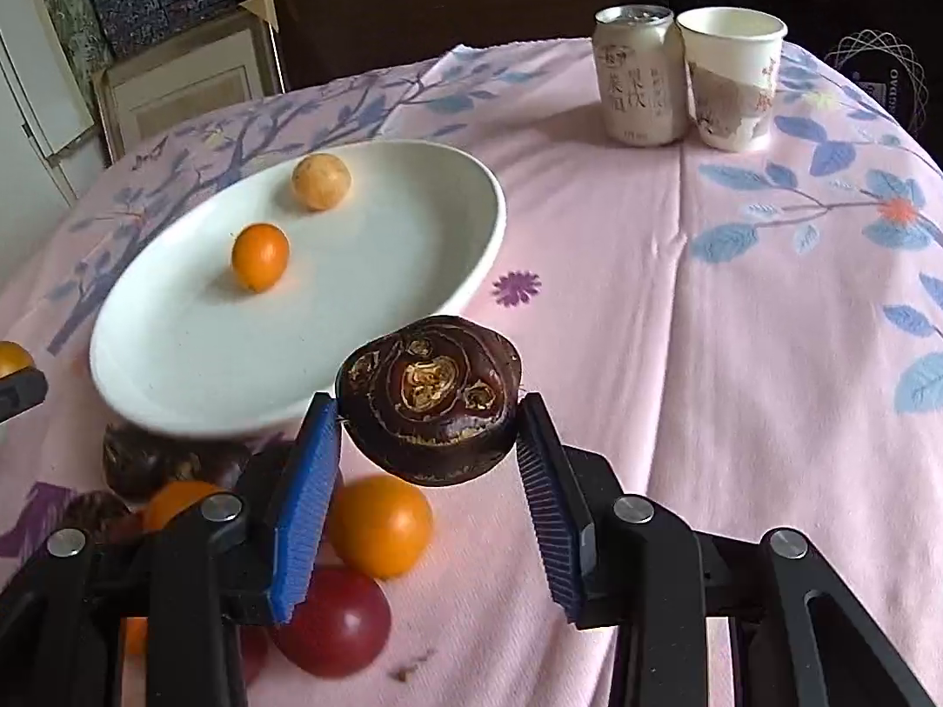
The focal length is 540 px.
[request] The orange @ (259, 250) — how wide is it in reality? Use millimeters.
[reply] Approximately 38 mm.
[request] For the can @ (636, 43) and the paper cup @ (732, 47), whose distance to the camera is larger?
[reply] The can.
